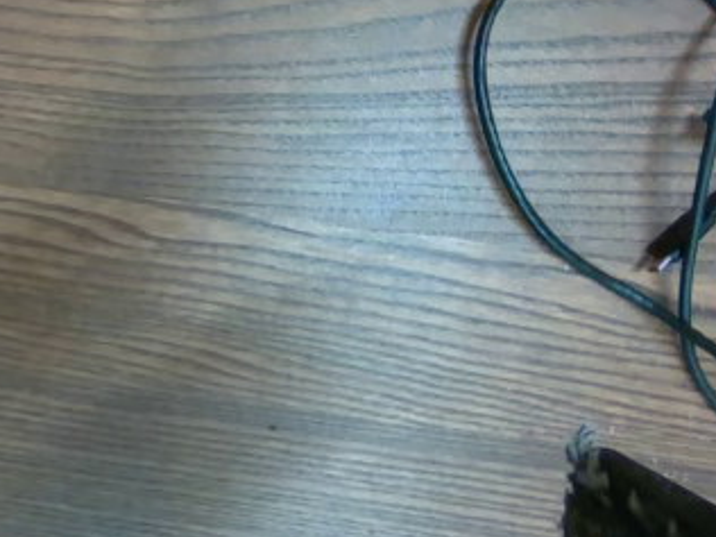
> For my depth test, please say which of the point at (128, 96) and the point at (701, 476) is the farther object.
The point at (701, 476)
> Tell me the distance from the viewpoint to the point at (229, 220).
10.9 in
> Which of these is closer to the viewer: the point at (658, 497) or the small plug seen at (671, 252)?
The point at (658, 497)
